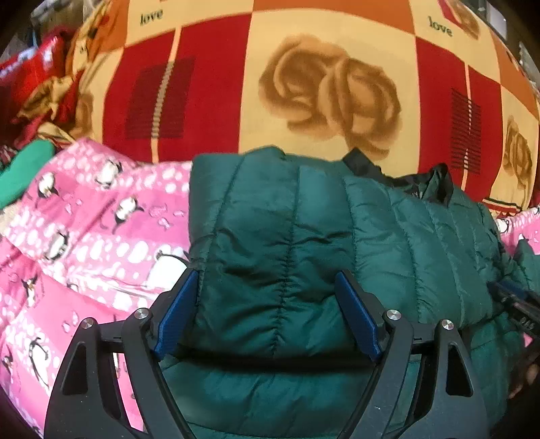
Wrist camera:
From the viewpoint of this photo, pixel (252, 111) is 9.7 inches away.
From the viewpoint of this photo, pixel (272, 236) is 5.1 inches away.
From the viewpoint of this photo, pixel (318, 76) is 8.6 inches away.
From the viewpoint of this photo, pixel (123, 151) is 10.8 inches away.
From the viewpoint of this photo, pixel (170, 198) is 8.6 inches away.
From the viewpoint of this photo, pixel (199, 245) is 5.0 inches away.
